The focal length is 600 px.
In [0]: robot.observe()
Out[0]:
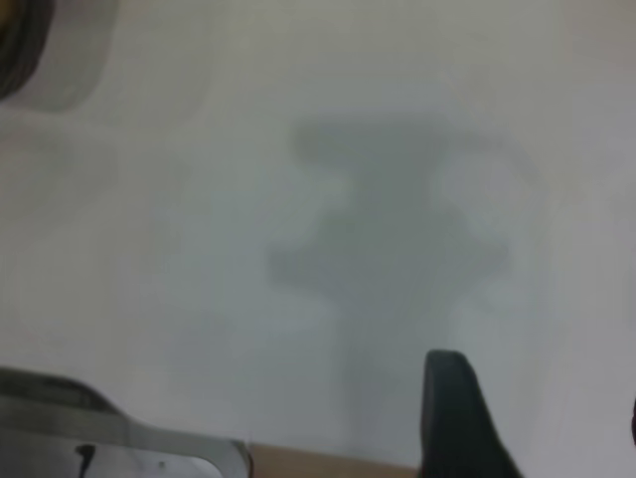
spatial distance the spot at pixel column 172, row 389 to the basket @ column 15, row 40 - 23.3 cm
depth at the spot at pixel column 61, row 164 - 38.1 cm
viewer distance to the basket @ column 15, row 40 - 27.8 cm
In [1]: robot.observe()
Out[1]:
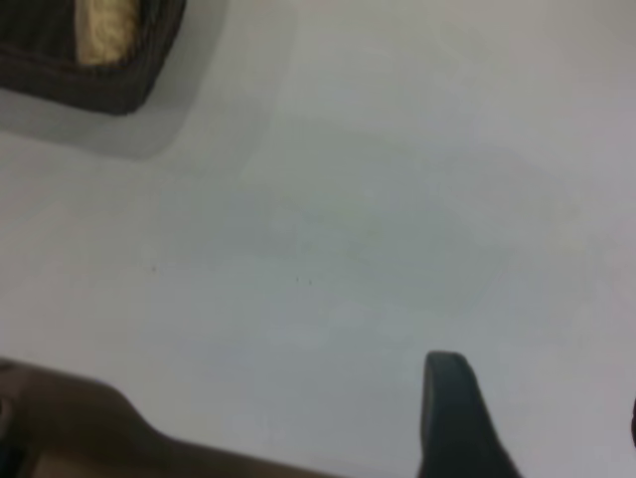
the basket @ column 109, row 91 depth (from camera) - 43.3 cm
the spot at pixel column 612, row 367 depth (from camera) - 44.2 cm
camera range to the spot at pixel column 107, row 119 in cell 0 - 37.9 cm
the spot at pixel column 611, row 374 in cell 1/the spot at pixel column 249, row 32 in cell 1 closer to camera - the spot at pixel column 611, row 374 in cell 1
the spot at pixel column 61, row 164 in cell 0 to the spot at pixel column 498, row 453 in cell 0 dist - 35.4 cm
